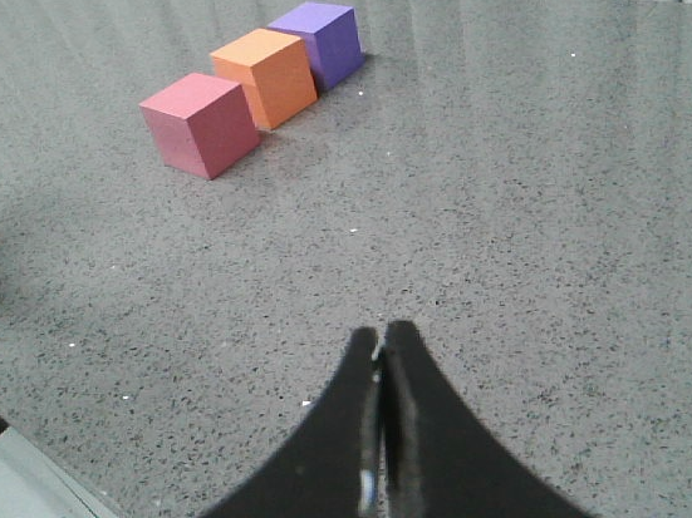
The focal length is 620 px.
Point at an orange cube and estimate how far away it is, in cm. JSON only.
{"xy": [266, 60], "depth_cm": 52.5}
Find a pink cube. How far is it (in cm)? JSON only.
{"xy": [200, 122], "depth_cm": 47.6}
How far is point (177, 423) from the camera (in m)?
0.323
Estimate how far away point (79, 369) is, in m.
0.362
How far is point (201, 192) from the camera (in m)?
0.487
